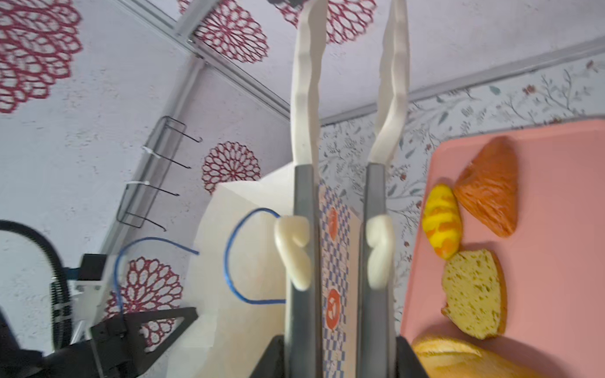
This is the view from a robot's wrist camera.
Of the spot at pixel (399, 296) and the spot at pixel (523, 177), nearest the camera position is the spot at pixel (523, 177).
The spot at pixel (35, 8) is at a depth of 0.640 m.
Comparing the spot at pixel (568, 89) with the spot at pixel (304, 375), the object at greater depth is the spot at pixel (568, 89).
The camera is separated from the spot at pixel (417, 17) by 0.499 m.
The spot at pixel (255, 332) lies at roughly 0.444 m from the camera.
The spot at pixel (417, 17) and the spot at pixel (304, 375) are 0.577 m apart.
